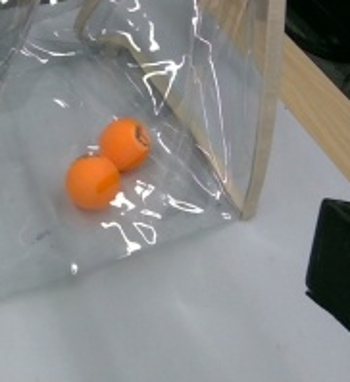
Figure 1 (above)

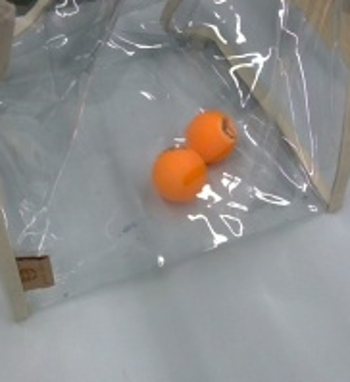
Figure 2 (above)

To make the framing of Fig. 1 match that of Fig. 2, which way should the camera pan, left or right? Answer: left
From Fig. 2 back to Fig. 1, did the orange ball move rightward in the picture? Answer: no
